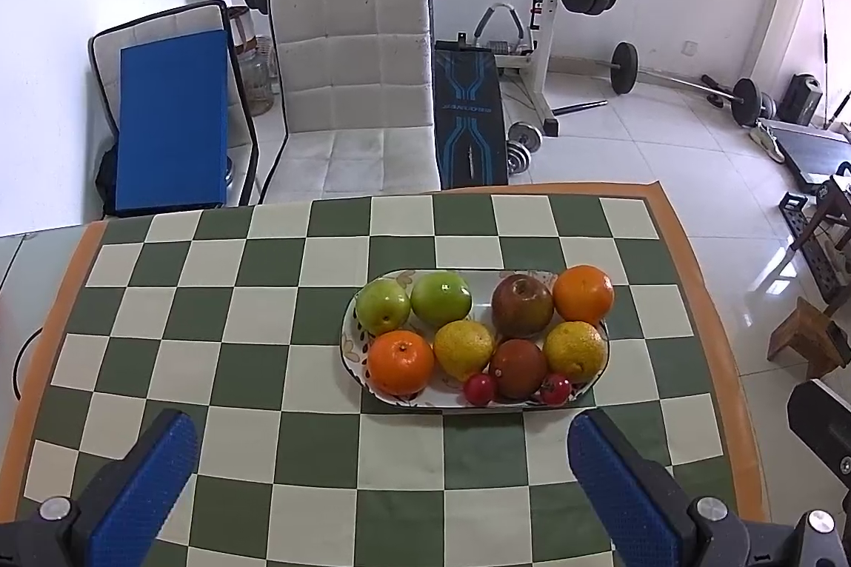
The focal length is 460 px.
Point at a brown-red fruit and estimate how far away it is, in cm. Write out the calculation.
Pixel: (521, 304)
Opposite edges: (491, 307), (553, 303)
Span in the image = √((553 - 491)² + (307 - 303)²) = 62 px
Actual span ≈ 6.3 cm
Depth = focal length · actual span / span in the image = 460 · 6.3 / 62 = 46.7 cm
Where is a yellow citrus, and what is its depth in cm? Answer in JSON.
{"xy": [464, 349], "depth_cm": 40.3}
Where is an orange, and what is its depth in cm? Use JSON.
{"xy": [584, 293], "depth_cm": 41.9}
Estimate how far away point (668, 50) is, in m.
1.983
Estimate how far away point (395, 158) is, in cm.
111.6
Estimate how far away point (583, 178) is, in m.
1.674
